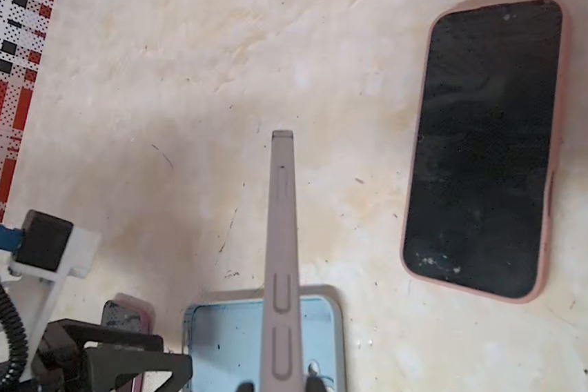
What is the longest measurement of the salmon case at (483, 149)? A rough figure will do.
0.15 m
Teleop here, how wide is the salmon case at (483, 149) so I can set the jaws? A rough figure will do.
0.07 m
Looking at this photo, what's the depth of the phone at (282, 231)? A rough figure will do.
0.12 m
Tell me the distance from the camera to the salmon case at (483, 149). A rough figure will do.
0.25 m
